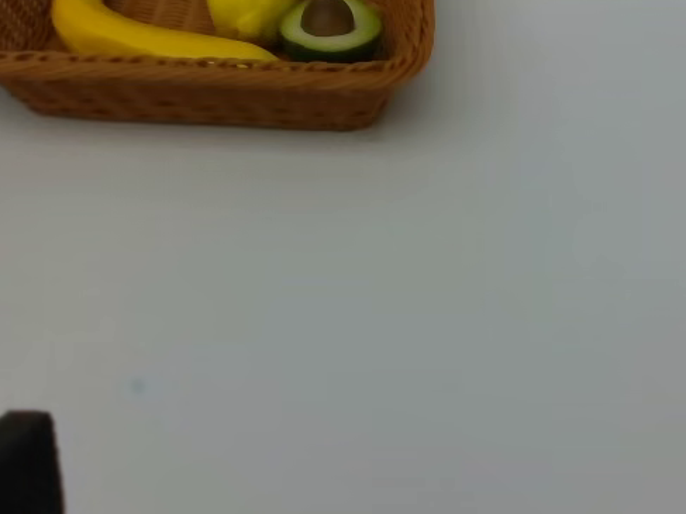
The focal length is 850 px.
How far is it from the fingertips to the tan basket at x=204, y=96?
42.6 centimetres
